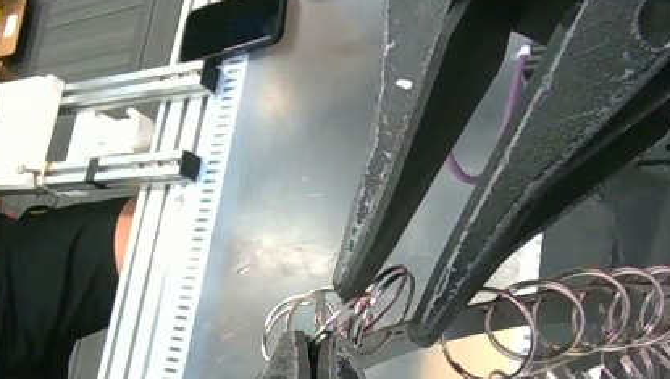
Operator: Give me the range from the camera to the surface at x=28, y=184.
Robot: About 89.2 centimeters.
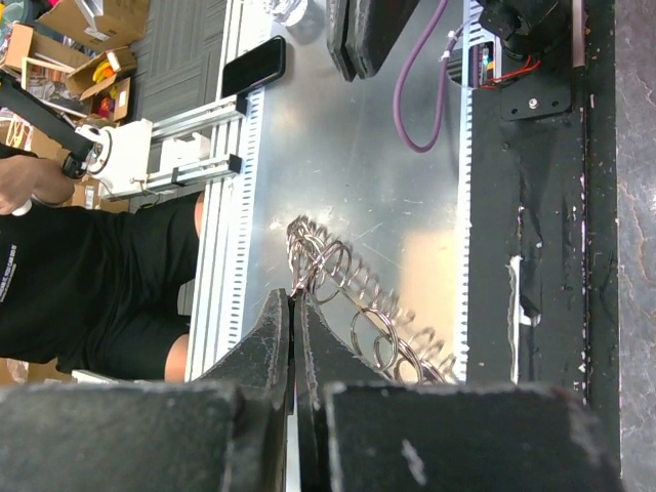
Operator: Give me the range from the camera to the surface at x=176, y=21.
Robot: About 241.7 centimeters.
